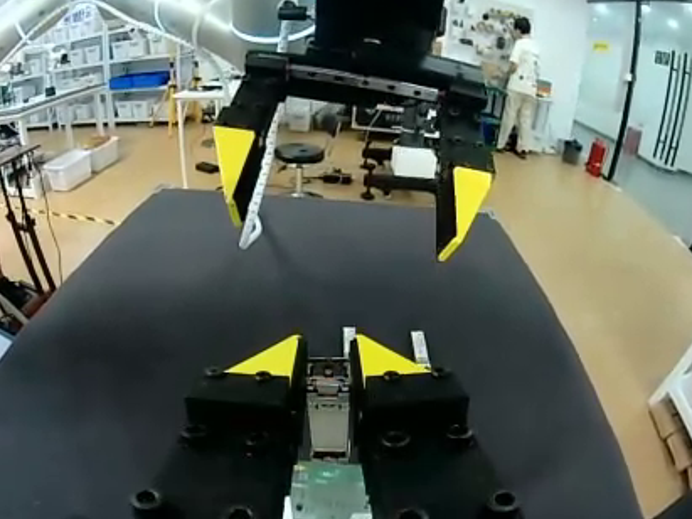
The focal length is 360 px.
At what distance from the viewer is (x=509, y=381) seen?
1.092 ft

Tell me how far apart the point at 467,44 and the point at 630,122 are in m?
2.18

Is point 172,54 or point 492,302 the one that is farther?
point 172,54

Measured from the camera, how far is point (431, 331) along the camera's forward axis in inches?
15.60

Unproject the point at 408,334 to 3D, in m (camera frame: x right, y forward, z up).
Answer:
(0.070, 0.393, -0.086)

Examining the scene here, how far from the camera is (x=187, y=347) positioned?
13.61 inches

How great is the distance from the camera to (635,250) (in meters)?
1.99

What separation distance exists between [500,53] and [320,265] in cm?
421.5

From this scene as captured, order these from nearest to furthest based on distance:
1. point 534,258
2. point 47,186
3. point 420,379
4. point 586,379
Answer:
point 420,379 < point 586,379 < point 534,258 < point 47,186

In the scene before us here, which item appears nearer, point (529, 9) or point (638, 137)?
point (638, 137)

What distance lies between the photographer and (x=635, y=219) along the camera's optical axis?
2413 millimetres

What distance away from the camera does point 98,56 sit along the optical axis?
2.99 meters

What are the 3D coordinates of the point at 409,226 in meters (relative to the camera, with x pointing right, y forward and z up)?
(0.107, 0.586, 0.054)

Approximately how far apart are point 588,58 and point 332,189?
13.132 ft

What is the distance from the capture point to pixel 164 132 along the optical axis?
3.40m

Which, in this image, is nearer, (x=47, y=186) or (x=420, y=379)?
(x=420, y=379)

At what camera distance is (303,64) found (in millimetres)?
172

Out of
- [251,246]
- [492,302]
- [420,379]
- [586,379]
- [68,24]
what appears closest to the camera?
[420,379]

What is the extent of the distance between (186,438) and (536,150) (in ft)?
15.27

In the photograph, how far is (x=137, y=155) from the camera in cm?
276.6

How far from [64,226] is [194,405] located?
7.970ft

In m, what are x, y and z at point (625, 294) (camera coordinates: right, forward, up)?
(1.615, 1.595, -0.266)

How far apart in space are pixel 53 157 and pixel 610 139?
19.866 feet
